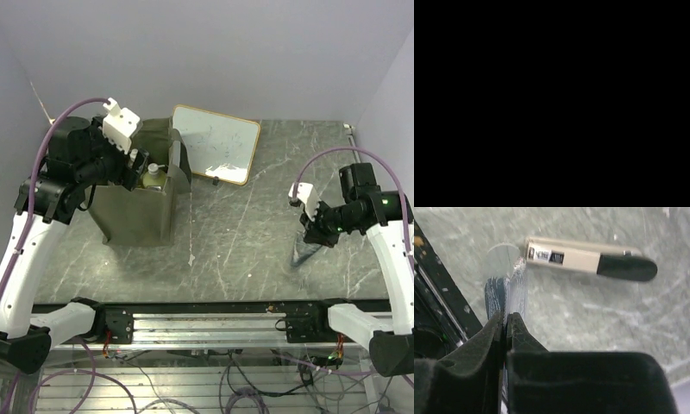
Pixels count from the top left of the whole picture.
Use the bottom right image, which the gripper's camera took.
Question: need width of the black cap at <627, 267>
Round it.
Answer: 1in

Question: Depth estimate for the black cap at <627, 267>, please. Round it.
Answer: 11in

